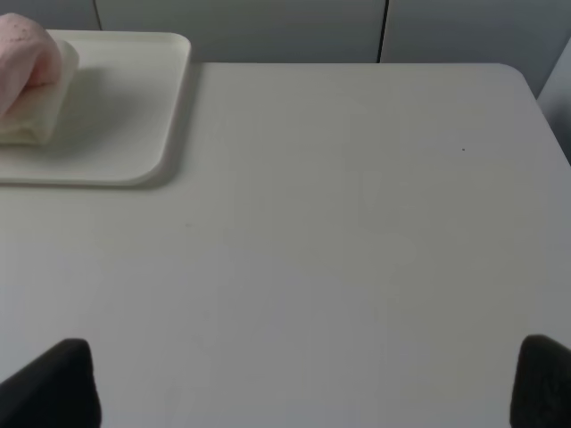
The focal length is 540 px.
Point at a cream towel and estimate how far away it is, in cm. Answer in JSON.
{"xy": [31, 111], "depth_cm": 51.5}
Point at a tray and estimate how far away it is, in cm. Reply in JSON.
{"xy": [117, 117], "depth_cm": 55.6}
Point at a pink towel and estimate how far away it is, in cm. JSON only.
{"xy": [26, 49], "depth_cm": 48.8}
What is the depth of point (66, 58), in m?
0.552
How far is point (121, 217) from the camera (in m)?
0.473
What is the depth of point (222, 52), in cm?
69.3
